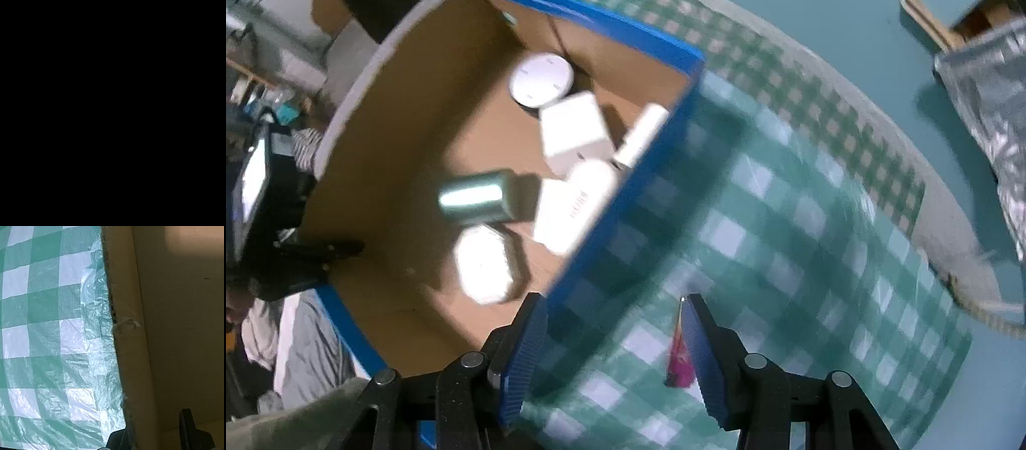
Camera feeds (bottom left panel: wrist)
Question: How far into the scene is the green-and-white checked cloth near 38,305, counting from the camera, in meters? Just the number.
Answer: 0.215

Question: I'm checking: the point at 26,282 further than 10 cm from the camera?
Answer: yes

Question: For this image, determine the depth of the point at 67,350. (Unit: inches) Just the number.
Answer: 8.2

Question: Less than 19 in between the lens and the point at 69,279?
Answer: yes

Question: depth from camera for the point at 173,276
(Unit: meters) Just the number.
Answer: 0.157

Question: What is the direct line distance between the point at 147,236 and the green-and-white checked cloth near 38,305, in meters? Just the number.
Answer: 0.135

